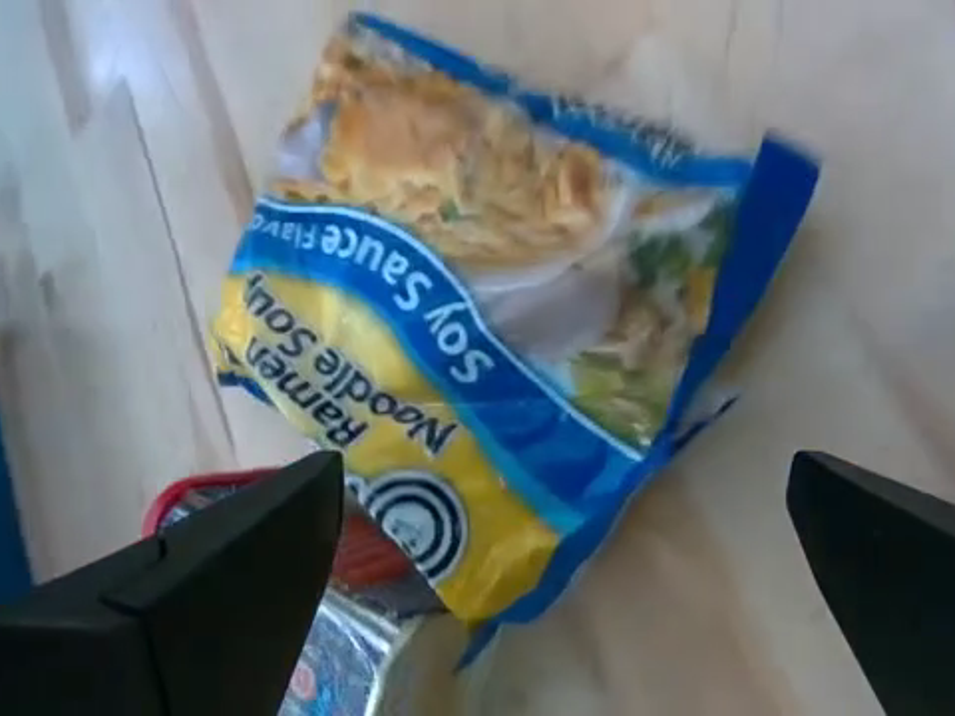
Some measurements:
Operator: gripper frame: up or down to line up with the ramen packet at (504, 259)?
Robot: up
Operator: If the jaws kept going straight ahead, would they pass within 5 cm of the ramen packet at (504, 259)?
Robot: yes
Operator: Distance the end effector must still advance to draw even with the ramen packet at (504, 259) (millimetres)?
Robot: 38
